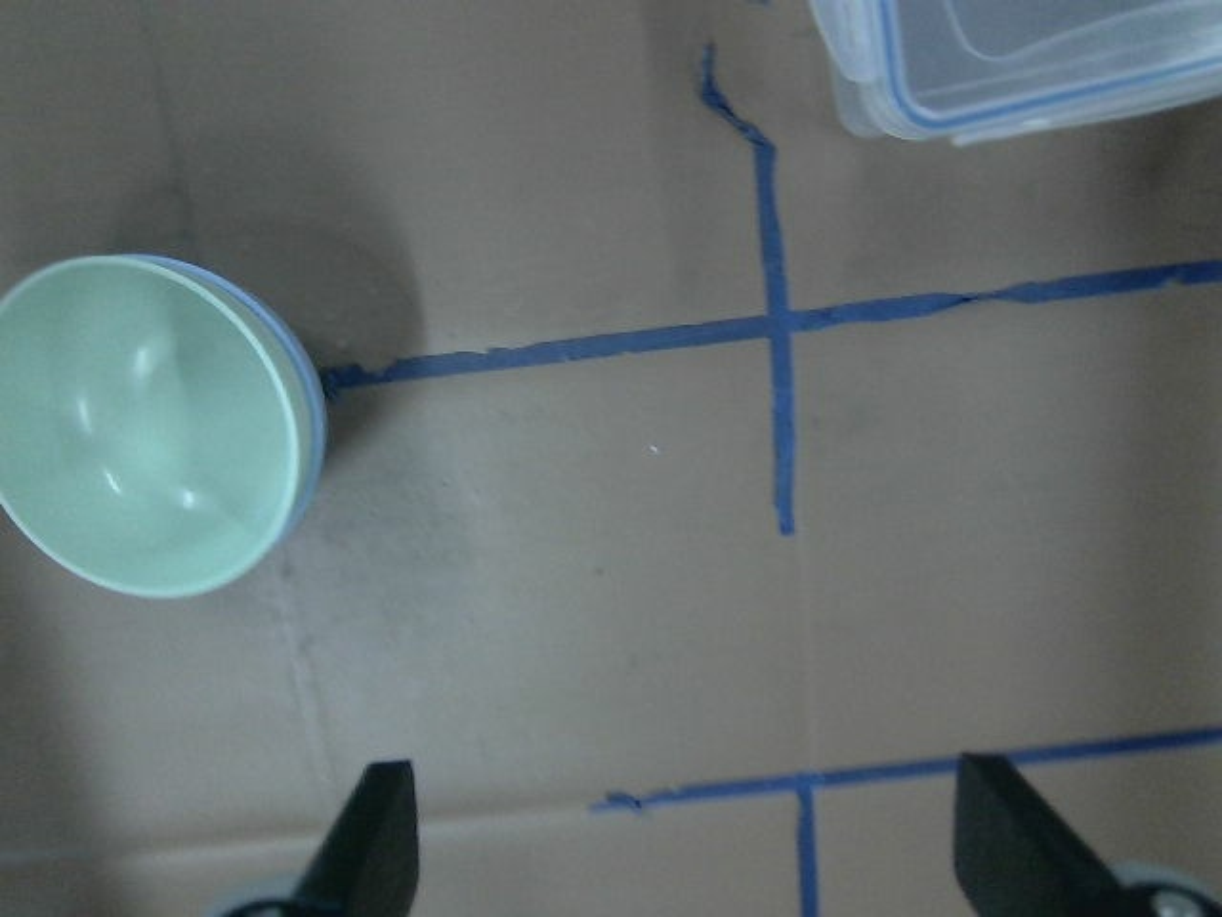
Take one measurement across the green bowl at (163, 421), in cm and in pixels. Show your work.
Real size ≈ 14.0 cm
Opposite edges: (163, 258), (163, 597)
Size in pixels = 597 - 258 = 339 px
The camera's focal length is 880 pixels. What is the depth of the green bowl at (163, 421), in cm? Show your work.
Depth = focal length * real size / size in pixels = 880 * 14.0 / 339 = 36.3 cm
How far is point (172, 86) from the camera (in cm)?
37.2
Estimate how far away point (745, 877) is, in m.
0.47
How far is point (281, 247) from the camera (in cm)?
39.0
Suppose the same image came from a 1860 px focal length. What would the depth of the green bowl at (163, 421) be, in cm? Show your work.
Depth = focal length * real size / size in pixels = 1860 * 14.0 / 339 = 76.8 cm
